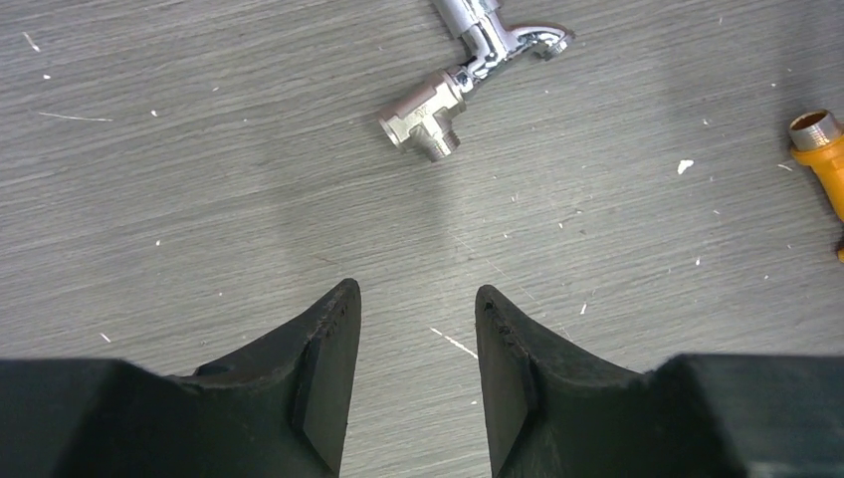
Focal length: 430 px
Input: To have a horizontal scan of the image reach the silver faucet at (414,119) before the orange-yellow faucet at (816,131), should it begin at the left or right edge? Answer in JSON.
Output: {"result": "left"}
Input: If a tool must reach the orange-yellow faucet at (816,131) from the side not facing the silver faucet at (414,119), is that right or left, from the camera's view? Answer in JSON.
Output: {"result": "right"}
